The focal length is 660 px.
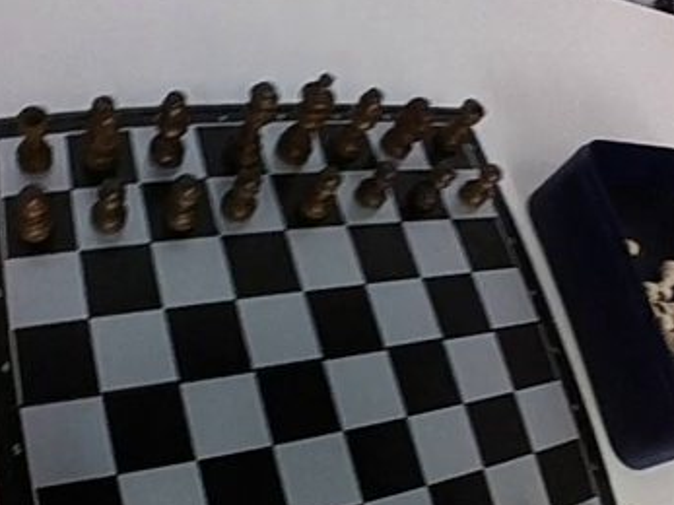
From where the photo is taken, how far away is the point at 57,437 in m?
0.226

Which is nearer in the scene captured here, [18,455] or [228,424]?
[18,455]

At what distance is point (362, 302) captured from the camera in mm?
304

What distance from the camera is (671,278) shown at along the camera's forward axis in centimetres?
40.8

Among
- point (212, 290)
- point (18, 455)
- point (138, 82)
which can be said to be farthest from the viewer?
point (138, 82)

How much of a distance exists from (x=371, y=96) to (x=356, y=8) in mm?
153

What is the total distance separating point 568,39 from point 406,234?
30.6 centimetres

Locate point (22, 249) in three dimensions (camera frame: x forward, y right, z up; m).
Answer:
(0.256, -0.132, 0.003)

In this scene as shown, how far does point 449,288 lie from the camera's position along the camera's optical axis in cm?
32.6

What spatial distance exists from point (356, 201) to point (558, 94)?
0.236 m

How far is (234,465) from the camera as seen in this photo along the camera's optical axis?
9.68 inches

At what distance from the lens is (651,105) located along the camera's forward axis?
0.530 m

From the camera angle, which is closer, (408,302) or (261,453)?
(261,453)

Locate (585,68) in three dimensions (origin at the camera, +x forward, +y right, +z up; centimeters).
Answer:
(51.3, 20.7, 15.5)

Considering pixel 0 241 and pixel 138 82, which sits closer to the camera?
pixel 0 241

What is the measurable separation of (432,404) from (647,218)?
0.257 m

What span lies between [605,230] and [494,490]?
0.503ft

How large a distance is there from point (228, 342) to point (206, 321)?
1.3 cm

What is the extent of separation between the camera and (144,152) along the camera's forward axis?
0.300m

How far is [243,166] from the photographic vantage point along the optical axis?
316mm

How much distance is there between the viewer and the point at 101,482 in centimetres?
22.4

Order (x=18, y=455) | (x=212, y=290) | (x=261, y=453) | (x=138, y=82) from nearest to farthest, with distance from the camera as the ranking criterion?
(x=18, y=455) < (x=261, y=453) < (x=212, y=290) < (x=138, y=82)

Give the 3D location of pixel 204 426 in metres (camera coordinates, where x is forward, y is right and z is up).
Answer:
(0.249, -0.052, -0.068)
